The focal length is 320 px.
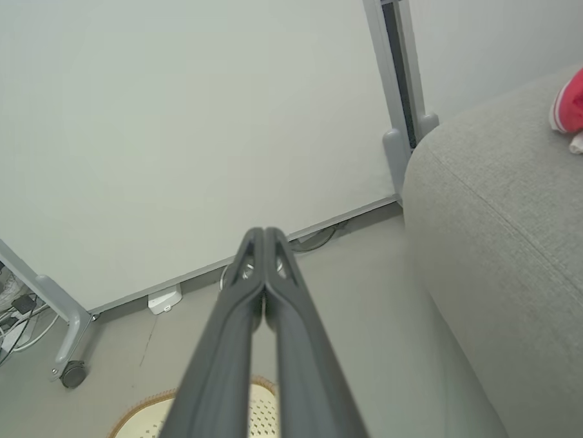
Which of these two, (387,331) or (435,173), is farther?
(387,331)

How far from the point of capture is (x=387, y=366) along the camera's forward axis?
54.9 centimetres

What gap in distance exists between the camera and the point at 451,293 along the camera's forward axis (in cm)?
37.0

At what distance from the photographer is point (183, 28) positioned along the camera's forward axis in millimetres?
542

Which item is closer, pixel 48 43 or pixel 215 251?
pixel 48 43

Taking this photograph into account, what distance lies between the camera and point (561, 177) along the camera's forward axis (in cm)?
26.0

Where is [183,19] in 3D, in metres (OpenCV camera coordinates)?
(-0.189, -0.350, 0.533)

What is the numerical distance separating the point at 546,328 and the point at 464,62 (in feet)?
1.959

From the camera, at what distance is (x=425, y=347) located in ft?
1.820

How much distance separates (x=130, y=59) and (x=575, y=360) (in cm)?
70.3

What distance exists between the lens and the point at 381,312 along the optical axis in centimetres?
63.9

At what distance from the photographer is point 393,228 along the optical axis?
817 mm

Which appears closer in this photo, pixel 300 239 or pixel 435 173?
pixel 435 173

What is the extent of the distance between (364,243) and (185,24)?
0.611 meters

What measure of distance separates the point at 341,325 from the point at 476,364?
12.15 inches

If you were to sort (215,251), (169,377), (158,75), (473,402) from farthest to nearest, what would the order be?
(215,251) > (169,377) > (158,75) > (473,402)

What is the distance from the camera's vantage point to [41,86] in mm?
554

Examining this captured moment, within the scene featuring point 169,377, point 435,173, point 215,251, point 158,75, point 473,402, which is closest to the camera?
point 435,173

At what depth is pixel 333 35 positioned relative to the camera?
0.583m

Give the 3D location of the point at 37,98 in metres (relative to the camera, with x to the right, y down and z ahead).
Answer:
(-0.492, -0.234, 0.562)

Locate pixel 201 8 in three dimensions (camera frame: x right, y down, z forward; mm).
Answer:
(-155, -365, 530)

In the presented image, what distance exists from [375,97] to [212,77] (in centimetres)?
32.6

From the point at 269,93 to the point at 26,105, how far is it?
478mm
